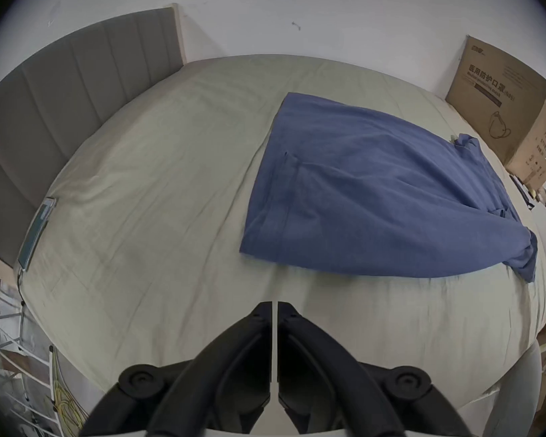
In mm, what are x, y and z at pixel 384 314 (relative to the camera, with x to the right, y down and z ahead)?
(103, 89, 141)

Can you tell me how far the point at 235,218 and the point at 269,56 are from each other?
904 mm

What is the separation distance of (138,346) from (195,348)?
61 millimetres

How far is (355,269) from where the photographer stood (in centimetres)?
16.2

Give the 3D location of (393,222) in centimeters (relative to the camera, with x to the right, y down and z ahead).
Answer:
(13.6, 0.4, 18.8)

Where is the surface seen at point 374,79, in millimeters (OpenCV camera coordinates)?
(394, -549, 547)

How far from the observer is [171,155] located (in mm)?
256

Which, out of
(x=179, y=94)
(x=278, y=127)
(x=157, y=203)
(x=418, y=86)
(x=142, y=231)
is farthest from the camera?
(x=418, y=86)

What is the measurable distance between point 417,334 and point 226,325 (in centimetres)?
18.1

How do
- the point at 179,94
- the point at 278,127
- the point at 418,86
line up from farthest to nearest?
the point at 418,86
the point at 179,94
the point at 278,127

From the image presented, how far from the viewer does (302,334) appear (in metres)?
0.069

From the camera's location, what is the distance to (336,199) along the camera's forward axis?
208 millimetres

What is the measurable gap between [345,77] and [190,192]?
63.4 centimetres

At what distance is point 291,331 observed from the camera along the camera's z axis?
0.239 ft

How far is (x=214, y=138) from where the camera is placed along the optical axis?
275 millimetres

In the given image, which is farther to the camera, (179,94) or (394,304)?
(179,94)

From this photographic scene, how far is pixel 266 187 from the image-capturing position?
217 mm

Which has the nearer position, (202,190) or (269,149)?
(202,190)

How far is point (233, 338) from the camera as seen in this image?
0.064m

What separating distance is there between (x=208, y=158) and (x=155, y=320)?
0.691 ft

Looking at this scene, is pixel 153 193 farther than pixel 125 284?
Yes

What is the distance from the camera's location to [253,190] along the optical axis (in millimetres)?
215

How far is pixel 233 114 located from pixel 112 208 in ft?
0.854
